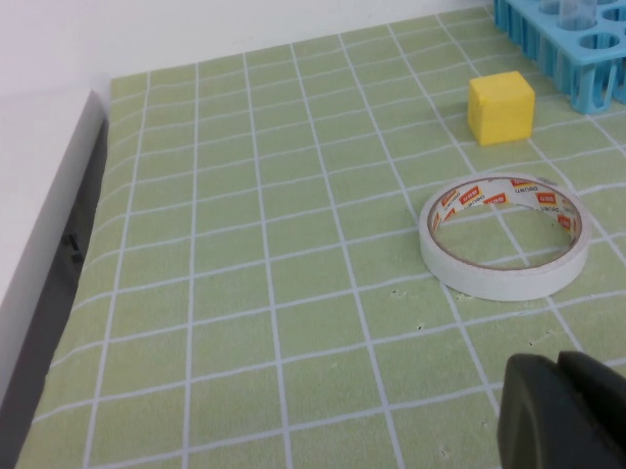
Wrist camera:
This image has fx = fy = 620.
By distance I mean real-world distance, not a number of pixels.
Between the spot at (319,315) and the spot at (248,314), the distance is 1.7 inches.
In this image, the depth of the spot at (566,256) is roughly 13.1 inches.
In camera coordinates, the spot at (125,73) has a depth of 26.2 inches.
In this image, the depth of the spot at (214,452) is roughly 11.7 inches.
